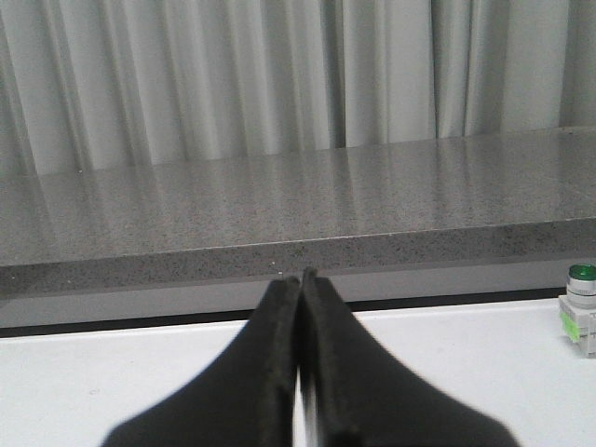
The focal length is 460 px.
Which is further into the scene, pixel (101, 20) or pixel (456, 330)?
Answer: pixel (101, 20)
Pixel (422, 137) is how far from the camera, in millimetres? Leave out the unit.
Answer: 1139
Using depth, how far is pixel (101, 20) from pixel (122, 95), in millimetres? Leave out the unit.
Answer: 173
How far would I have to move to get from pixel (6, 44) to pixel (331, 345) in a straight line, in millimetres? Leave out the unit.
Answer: 1255
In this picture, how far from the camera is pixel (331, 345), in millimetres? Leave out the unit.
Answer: 85
